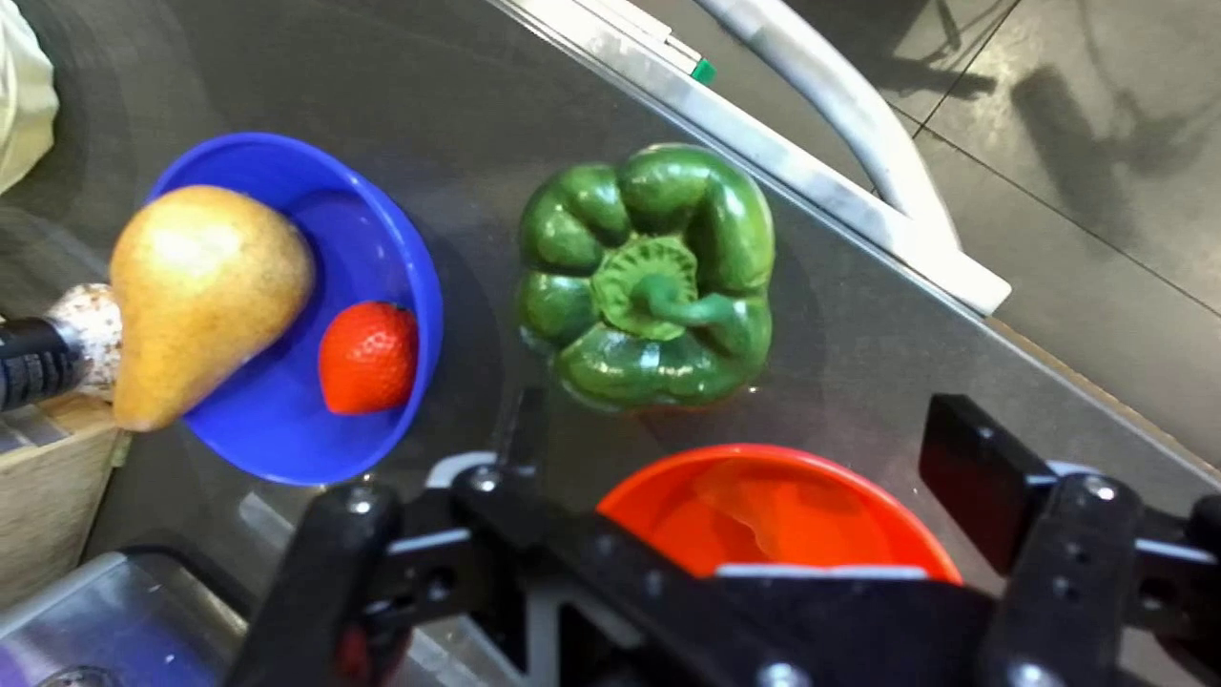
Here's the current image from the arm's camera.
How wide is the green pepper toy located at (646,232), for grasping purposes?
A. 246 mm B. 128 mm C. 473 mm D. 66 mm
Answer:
D.
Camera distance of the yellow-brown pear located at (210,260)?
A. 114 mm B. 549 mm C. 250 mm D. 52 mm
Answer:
C.
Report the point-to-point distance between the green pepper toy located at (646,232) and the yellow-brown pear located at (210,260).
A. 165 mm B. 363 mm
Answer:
A.
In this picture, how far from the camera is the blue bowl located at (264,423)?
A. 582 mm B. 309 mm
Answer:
B.
